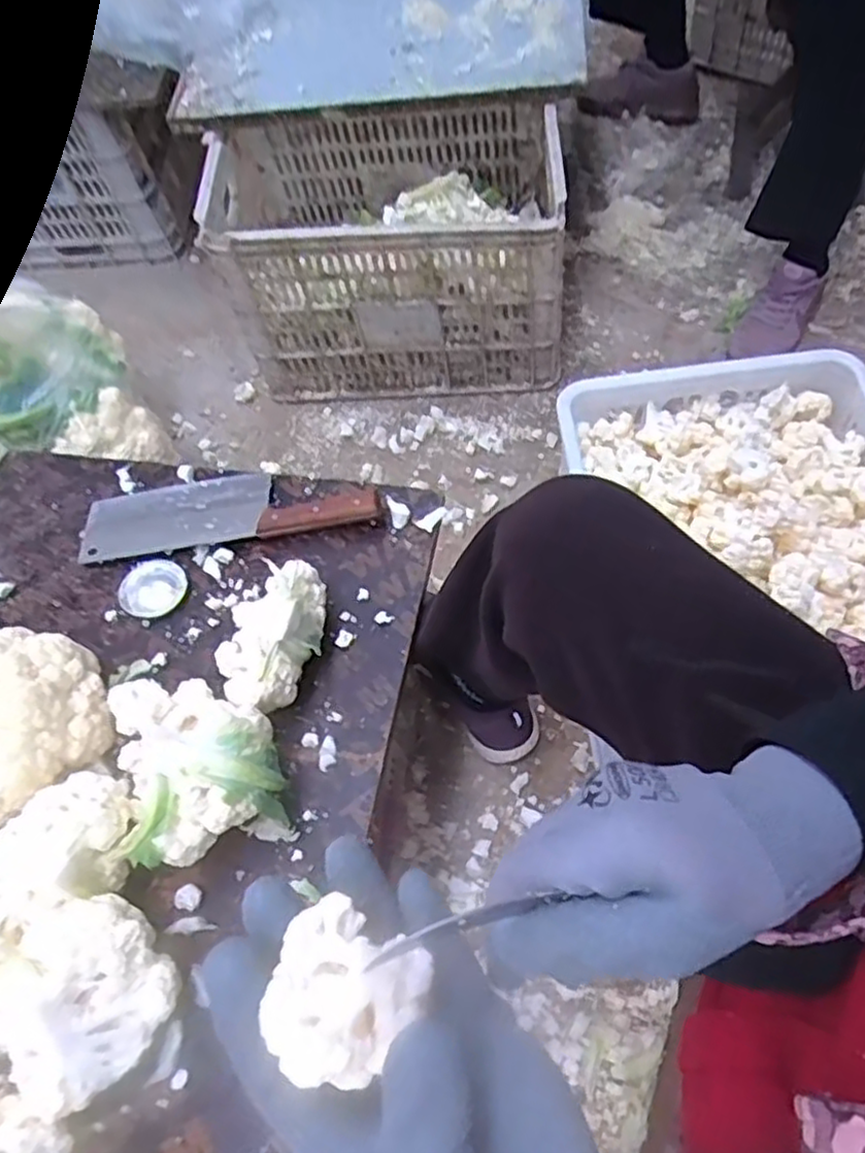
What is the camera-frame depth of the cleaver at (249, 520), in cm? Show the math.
Edge pixels: (81, 531), (375, 489)
Actual size parallel to the image plane ~ 30.9 cm
Size in pixels = sqrt((375 - 81)**2 + (531 - 489)**2) = 297 px
Focal length ~ 740 px
Depth = focal length * actual size / size in pixels = 740 * 30.9 / 297 = 77.0 cm
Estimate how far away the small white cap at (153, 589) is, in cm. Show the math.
Edge pixels: (118, 589), (188, 589)
Actual size parallel to the image plane ~ 7.1 cm
Size in pixels = 188 - 118 = 70 px
Depth = focal length * actual size / size in pixels = 740 * 7.1 / 70 = 75.1 cm
